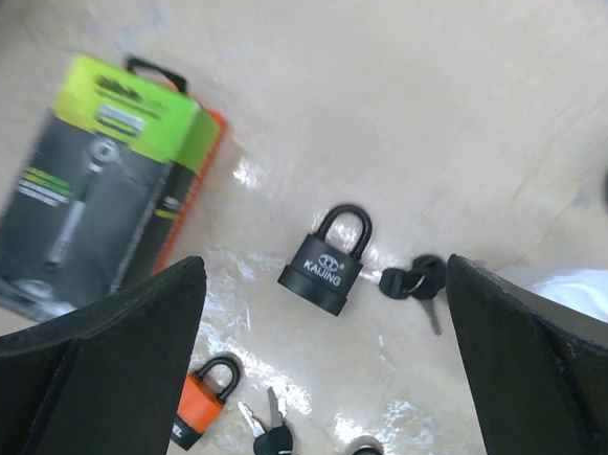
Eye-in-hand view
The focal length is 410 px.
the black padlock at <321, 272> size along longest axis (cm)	9
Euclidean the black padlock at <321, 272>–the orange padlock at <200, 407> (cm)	14
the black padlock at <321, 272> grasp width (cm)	5
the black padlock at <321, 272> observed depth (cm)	33
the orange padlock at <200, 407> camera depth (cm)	32
